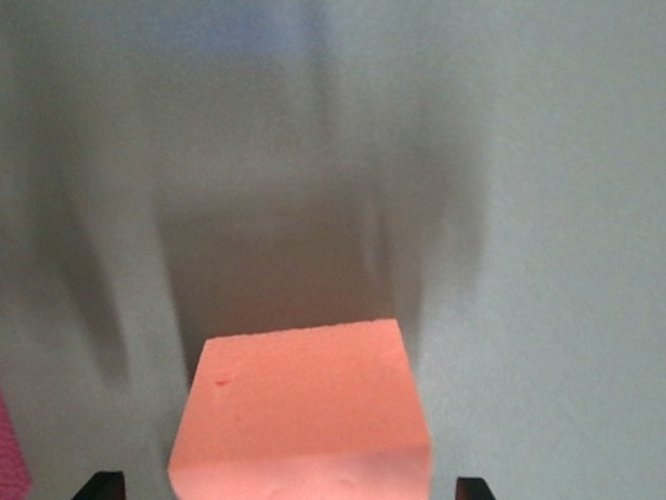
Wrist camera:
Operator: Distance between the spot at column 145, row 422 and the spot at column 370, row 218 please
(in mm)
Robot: 101 millimetres
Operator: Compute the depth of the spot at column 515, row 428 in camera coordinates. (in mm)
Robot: 190 millimetres
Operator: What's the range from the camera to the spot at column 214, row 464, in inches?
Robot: 4.6 inches
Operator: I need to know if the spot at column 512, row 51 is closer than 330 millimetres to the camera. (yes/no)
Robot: Yes
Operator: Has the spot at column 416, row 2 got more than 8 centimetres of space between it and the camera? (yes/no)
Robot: Yes
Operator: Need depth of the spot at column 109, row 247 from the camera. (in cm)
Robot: 16.2 centimetres
